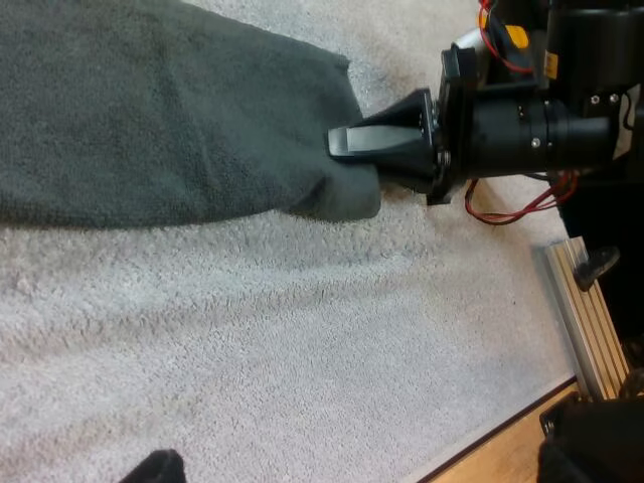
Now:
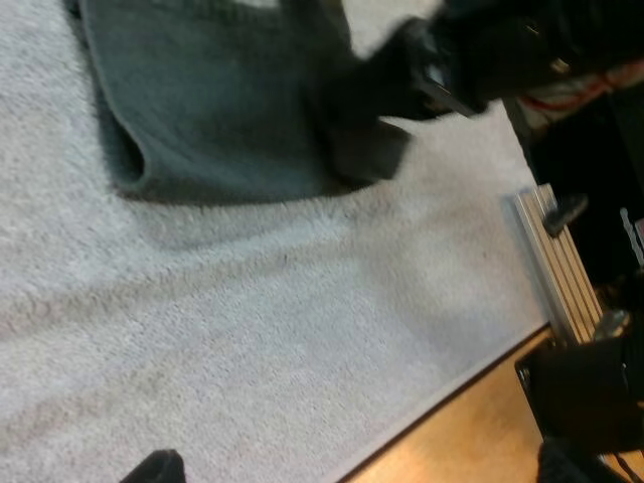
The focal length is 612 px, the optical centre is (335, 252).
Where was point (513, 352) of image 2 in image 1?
[539, 404]
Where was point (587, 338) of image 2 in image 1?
[613, 396]
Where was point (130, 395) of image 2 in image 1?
[170, 418]
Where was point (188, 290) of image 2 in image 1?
[230, 318]
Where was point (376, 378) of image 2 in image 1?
[404, 419]
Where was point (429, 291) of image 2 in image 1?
[459, 335]
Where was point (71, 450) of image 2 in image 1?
[112, 467]
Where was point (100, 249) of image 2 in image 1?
[152, 272]
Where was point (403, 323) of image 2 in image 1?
[432, 366]
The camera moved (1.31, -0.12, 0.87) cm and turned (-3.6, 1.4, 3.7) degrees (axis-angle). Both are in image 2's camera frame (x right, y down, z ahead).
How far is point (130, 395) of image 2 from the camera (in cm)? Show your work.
Match in image 1: (170, 418)
Lens distortion: small
Corrected for the turn = (170, 418) rotated by (3.6, -1.4, -3.7) degrees = (166, 389)
Shift in x = 166 − 130 = 36 px
Pixels from centre = 166 − 335 = -169 px
Depth = (focal length × move right − pixels from centre × move ahead) / shift = (612 × 1.31 − (-169) × 0.87) / 36 = (801.72 − (-147.03)) / 36 = 948.75 / 36 = 26.4 cm
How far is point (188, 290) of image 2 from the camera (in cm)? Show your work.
Match in image 1: (230, 318)
Lens distortion: small
Corrected for the turn = (230, 318) rotated by (3.6, -1.4, -3.7) degrees = (218, 287)
Shift in x = 218 − 188 = 30 px
Pixels from centre = 218 − 335 = -117 px
Depth = (focal length × move right − pixels from centre × move ahead) / shift = (612 × 1.31 − (-117) × 0.87) / 30 = (801.72 − (-101.79)) / 30 = 903.51 / 30 = 30.1 cm
